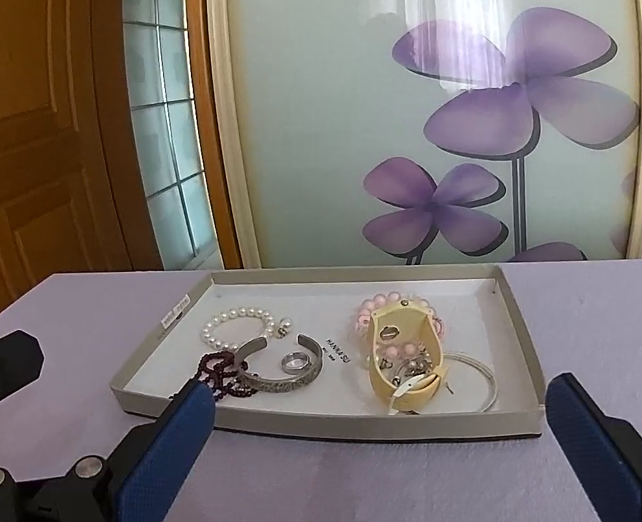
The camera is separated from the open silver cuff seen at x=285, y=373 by 0.292 meters.
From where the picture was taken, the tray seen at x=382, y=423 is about 0.206 meters away.
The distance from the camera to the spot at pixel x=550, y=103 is 0.592 meters.
